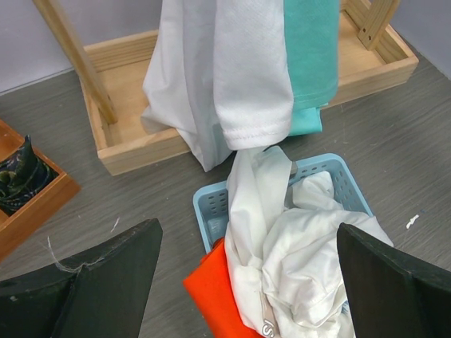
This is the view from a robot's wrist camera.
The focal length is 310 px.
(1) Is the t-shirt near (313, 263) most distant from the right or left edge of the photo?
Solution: left
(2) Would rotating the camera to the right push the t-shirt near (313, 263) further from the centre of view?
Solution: no
